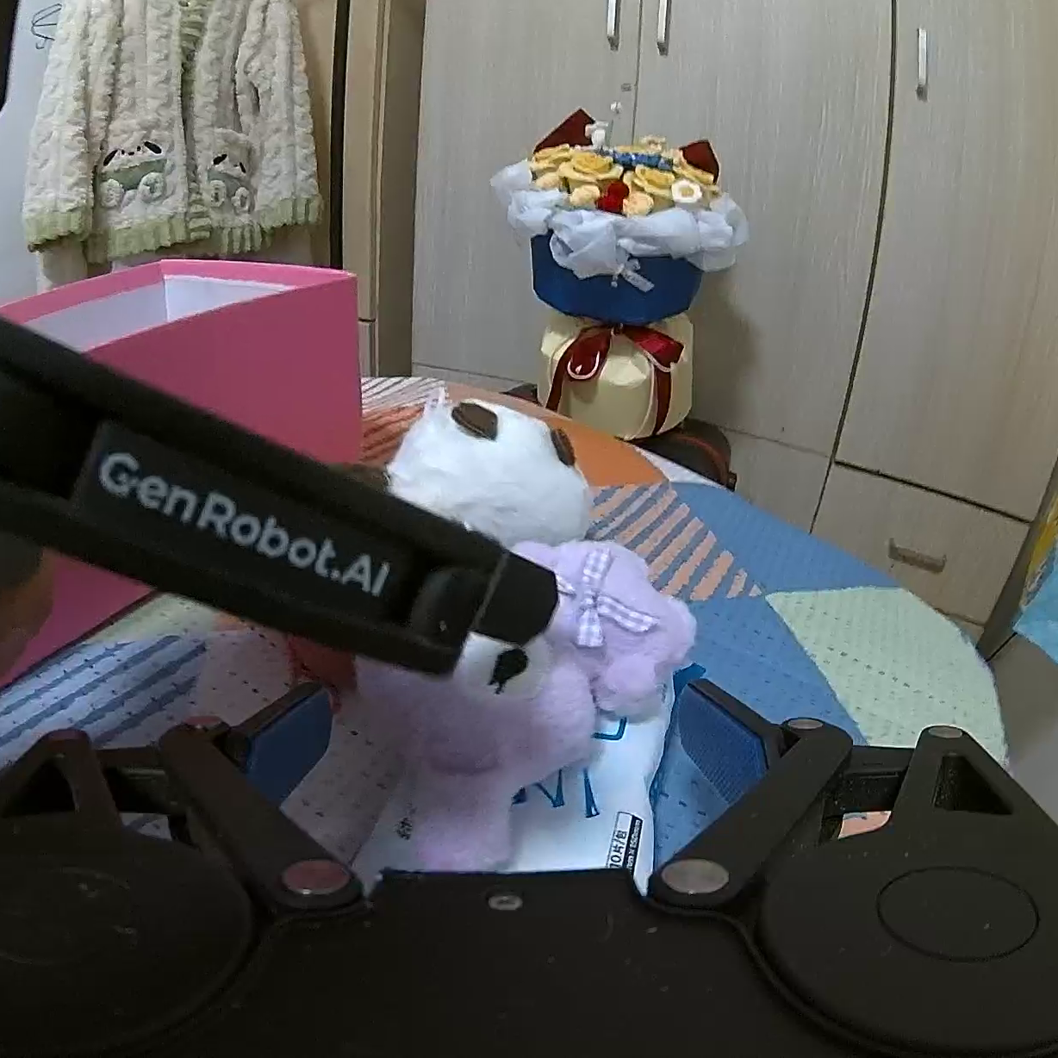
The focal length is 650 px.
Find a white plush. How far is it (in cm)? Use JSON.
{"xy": [506, 488], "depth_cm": 23.3}
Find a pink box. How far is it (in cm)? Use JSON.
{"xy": [252, 344], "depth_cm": 24.8}
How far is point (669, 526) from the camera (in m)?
0.33
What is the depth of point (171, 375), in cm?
21.9
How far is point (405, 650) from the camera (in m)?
0.09
